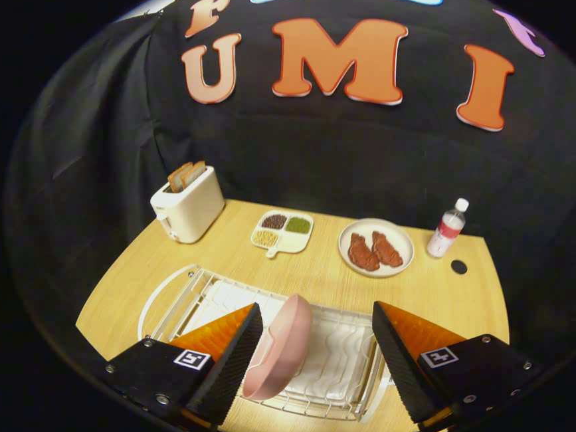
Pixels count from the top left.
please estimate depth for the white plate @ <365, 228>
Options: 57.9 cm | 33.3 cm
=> 57.9 cm
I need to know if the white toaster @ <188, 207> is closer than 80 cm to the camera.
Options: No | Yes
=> Yes
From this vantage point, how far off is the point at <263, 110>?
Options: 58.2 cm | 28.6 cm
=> 58.2 cm
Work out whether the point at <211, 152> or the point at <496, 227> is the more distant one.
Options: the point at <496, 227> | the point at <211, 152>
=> the point at <211, 152>
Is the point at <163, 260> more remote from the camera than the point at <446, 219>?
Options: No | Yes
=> Yes
